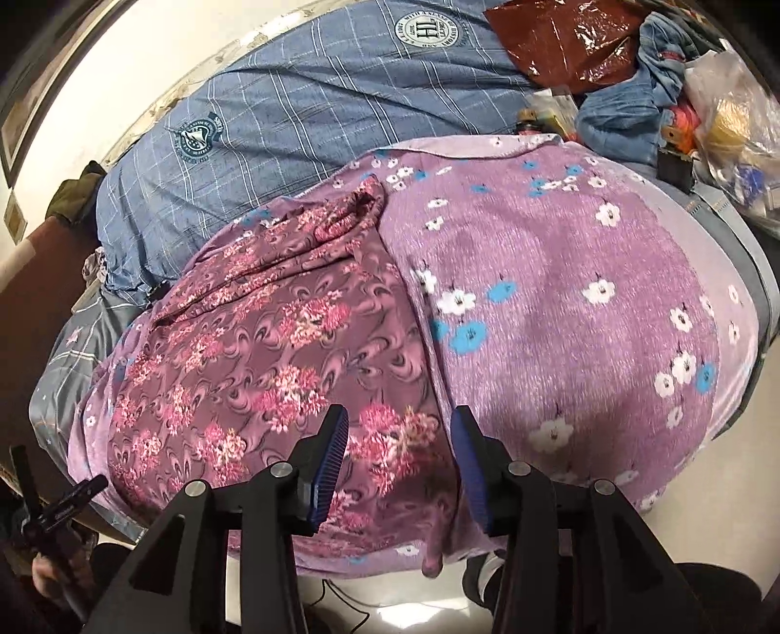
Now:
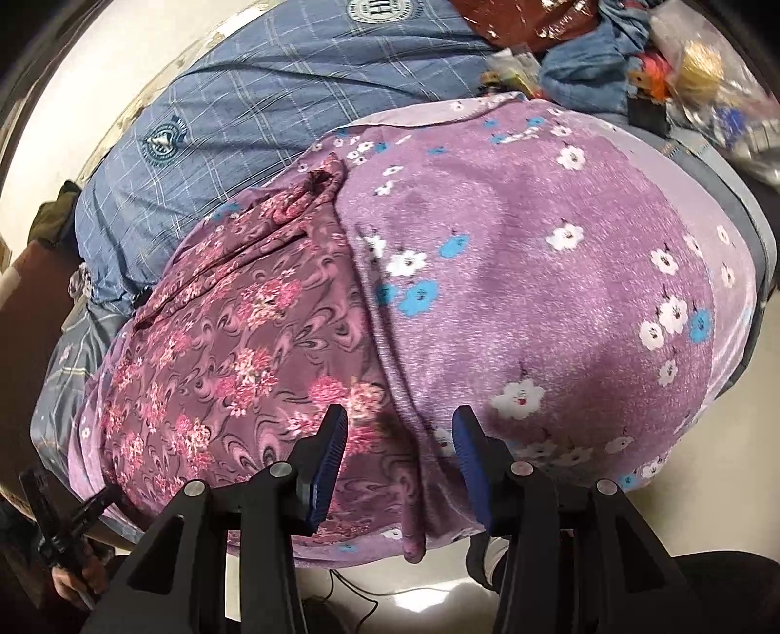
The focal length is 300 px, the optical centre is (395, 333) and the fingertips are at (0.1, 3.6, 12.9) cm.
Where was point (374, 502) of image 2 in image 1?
[406, 520]
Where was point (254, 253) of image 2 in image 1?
[295, 269]
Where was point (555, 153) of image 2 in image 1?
[595, 208]
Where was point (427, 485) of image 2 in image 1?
[461, 506]
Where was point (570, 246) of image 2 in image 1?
[603, 300]
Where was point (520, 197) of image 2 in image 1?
[561, 250]
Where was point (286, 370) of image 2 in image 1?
[339, 393]
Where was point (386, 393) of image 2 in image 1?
[440, 424]
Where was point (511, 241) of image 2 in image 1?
[553, 292]
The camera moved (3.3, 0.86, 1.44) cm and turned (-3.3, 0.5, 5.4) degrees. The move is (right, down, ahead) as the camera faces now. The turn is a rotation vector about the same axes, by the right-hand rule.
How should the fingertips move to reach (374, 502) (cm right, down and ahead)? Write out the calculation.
Match in image 1: (406, 520)
Lens distortion: too large to triangulate
Estimated depth ≈ 16.8 cm
Right of the camera ≈ -1.3 cm
Down from the camera ≈ 10.8 cm
Offset = (right, down, depth) − fingertips = (-1.3, 10.8, 16.8) − (0.1, 3.6, 12.9) = (-1.4, 7.2, 3.9) cm
Is that point where the fingertips would close? no
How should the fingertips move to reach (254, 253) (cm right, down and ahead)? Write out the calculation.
Match in image 1: (295, 269)
Lens distortion: too large to triangulate
Estimated depth ≈ 28.8 cm
Right of the camera ≈ -15.1 cm
Down from the camera ≈ -8.5 cm
Offset = (right, down, depth) − fingertips = (-15.1, -8.5, 28.8) − (0.1, 3.6, 12.9) = (-15.2, -12.1, 15.9) cm
Is that point where the fingertips would close? no
